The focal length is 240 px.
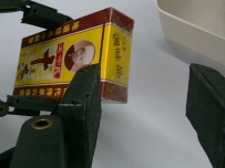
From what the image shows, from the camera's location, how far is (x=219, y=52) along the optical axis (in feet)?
0.736

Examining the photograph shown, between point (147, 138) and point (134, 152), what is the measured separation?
0.017 meters

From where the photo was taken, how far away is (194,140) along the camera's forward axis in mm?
210

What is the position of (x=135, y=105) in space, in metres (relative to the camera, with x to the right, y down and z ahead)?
(0.024, 0.022, 0.246)

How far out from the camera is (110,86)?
0.147m

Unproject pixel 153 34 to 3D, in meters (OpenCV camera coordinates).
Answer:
(0.052, -0.063, 0.300)

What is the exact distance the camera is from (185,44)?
0.259 metres

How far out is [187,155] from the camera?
204mm

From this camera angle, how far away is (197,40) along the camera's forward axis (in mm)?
236

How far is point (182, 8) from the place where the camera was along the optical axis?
0.299 meters

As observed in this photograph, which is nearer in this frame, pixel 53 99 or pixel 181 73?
pixel 53 99

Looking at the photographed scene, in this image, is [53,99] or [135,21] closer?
[53,99]

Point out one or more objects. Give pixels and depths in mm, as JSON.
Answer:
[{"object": "box", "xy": [73, 60], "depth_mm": 165}]

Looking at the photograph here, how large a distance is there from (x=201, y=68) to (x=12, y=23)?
0.366 meters

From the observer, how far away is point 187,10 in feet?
0.994

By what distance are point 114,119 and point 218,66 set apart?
0.401 ft

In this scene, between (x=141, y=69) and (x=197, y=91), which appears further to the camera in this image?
(x=141, y=69)

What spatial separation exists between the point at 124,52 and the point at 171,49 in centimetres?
13.9
